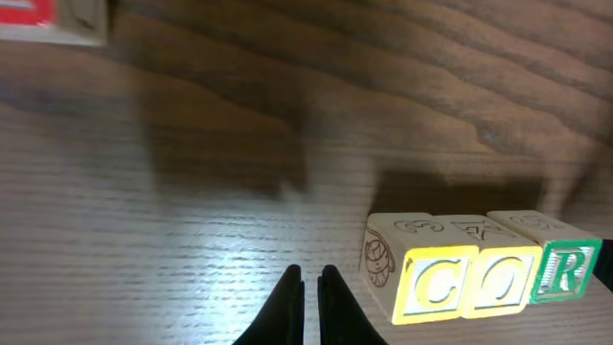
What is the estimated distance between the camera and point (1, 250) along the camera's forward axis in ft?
0.32

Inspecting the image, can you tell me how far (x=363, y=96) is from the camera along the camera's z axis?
0.12m

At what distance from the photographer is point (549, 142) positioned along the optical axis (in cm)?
14.3

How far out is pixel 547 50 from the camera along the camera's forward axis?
0.423 ft

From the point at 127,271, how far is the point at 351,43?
0.370 ft

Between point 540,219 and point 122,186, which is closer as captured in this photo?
point 122,186

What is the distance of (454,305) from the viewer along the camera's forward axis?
113 mm

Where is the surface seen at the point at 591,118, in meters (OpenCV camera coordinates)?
(0.133, -0.026, 0.145)

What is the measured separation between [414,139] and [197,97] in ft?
0.27

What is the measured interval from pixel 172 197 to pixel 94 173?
2.5 cm

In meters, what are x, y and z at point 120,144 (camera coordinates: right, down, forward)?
(-0.060, -0.009, 0.099)

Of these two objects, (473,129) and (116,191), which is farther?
(473,129)

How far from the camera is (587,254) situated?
12.4cm

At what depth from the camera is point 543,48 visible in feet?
0.42

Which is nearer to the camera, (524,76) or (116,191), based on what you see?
(116,191)

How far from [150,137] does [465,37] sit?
0.393 ft

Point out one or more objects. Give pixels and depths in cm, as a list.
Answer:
- red block (48, 19): 6.2 cm

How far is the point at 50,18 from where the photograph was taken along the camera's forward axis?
0.204ft
